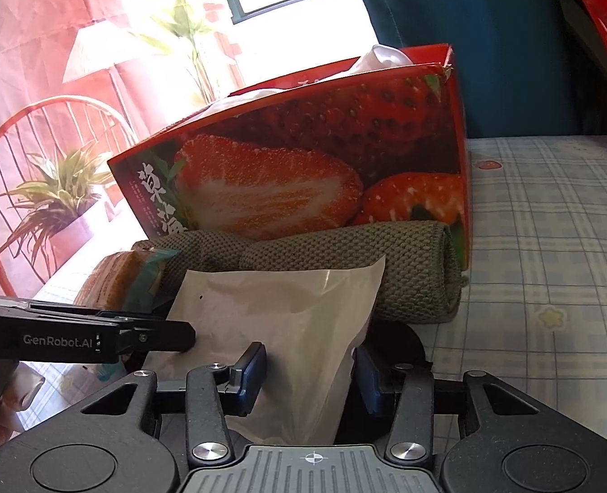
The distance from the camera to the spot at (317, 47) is 172.7 centimeters.
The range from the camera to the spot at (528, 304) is 16.0 centimeters.
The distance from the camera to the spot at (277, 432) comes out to 12.0 centimeters.
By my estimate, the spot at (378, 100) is 15.8 centimeters from the camera.
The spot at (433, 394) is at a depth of 7.4 centimeters.
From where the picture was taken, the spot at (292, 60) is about 178.8 centimeters away.
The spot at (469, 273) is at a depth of 19.8 centimeters.
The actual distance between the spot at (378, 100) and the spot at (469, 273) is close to 12.1 centimeters.
